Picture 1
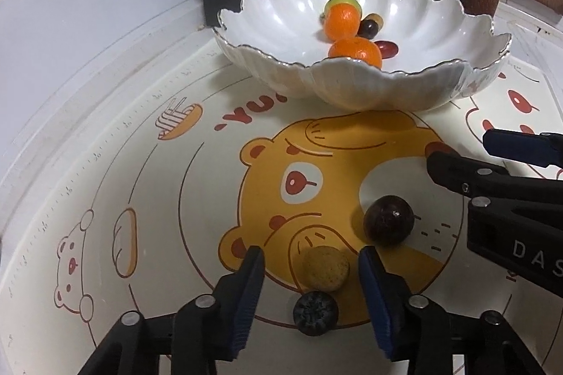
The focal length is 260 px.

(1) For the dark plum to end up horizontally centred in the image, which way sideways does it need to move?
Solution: left
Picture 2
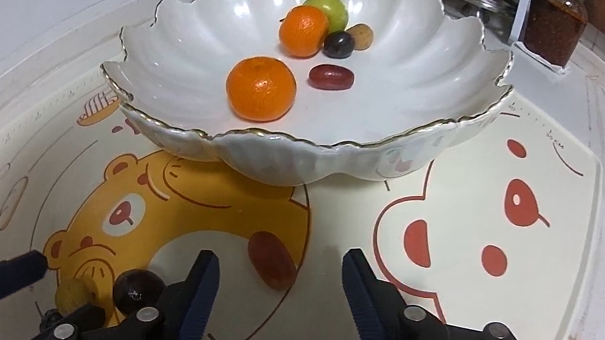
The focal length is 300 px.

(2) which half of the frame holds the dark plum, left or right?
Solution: left
